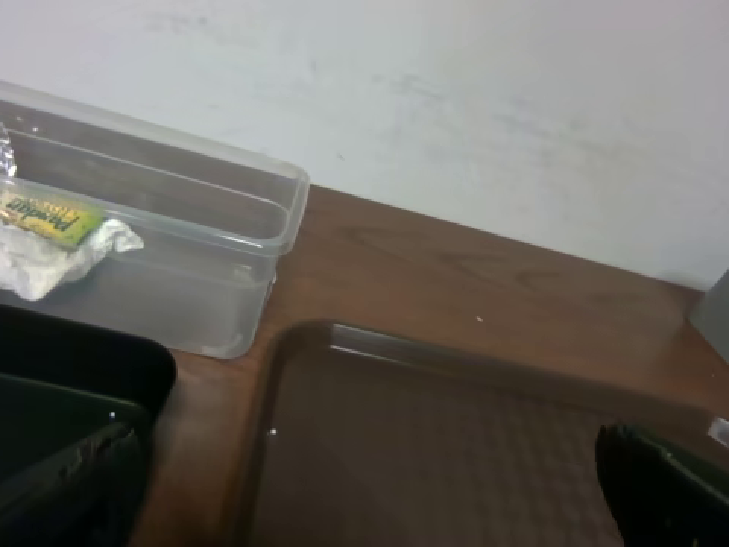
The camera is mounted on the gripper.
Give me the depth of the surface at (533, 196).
63.0 cm
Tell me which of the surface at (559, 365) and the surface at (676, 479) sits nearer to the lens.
the surface at (676, 479)
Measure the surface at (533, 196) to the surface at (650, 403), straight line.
30.1 cm
